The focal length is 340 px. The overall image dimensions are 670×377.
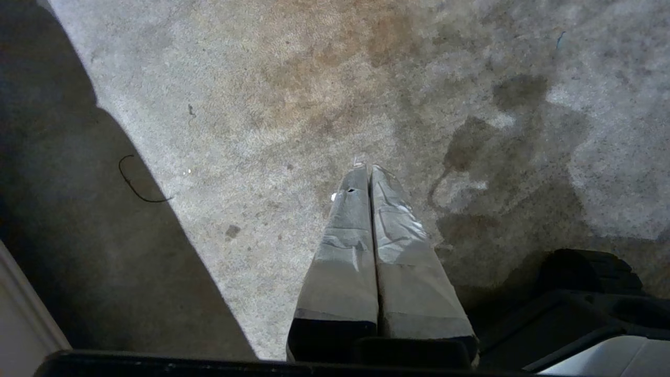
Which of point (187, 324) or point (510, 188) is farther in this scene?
point (187, 324)

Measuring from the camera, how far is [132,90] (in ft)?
1.618

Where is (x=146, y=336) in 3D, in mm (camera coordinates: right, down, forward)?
(-316, 240, 566)

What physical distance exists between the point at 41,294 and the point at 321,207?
493 mm

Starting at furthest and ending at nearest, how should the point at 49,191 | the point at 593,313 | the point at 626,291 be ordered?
the point at 49,191 → the point at 626,291 → the point at 593,313

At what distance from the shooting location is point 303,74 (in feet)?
1.572

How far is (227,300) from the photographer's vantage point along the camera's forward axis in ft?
1.797

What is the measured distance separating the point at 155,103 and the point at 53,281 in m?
0.349

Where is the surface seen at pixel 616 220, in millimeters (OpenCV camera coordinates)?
(423, 41, 502)

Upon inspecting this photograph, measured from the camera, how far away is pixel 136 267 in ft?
1.786

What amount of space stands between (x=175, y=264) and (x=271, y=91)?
31.2 cm

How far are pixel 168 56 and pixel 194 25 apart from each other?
58 mm

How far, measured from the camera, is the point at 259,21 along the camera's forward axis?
468mm

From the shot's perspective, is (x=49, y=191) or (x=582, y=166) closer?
(x=582, y=166)

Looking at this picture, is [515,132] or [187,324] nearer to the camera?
[515,132]

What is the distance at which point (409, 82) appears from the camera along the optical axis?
47.6cm

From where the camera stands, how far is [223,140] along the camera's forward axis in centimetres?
50.0

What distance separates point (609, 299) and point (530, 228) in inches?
7.32

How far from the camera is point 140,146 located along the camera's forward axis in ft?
1.666

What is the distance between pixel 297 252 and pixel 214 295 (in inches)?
6.12

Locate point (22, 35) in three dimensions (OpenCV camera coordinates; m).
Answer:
(-0.448, -0.228, 0.487)

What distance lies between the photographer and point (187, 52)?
479 mm

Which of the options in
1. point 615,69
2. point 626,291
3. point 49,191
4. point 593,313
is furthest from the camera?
point 49,191
